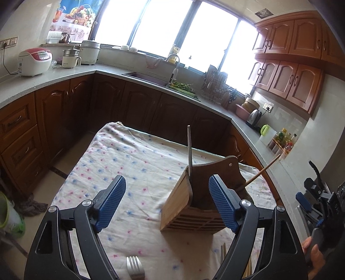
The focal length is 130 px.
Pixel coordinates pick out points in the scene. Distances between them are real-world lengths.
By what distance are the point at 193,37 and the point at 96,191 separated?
1.98 metres

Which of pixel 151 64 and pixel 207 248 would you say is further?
pixel 151 64

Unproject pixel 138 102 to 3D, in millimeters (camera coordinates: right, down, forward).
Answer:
(-256, -362, 1188)

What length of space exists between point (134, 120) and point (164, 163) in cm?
97.2

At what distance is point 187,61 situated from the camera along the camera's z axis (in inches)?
59.33

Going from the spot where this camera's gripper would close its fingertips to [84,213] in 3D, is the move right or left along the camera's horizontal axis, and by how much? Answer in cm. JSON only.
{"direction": "left", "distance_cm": 4.9}

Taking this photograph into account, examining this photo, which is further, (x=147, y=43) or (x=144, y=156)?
(x=147, y=43)

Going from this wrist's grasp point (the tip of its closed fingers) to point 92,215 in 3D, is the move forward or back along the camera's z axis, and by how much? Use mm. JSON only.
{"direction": "back", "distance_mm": 66}

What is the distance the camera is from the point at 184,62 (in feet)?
4.96

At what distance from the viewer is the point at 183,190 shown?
196 mm

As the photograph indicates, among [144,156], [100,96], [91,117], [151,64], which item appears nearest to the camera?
[144,156]

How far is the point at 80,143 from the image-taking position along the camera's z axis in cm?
121.1

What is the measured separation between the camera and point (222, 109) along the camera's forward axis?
1.37 m

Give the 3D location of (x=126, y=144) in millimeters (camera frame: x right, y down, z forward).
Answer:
(-129, 10, 418)

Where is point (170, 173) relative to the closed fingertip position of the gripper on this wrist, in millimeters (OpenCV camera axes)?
(13, 59, 257)

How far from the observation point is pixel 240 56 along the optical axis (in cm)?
141.9

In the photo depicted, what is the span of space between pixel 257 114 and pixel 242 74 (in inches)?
31.36

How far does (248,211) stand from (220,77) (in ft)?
5.20

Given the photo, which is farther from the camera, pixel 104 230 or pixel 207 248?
pixel 207 248

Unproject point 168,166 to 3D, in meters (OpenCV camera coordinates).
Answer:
(0.006, 0.078, 0.406)

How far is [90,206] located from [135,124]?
4.255ft

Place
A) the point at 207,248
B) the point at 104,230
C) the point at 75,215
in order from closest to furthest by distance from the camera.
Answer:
the point at 75,215 → the point at 104,230 → the point at 207,248

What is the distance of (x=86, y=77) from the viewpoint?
939mm

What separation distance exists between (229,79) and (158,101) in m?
1.21

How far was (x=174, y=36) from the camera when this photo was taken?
140.1 cm

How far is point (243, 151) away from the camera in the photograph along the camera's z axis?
87.2cm

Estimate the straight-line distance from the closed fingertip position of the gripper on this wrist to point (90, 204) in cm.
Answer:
7.9
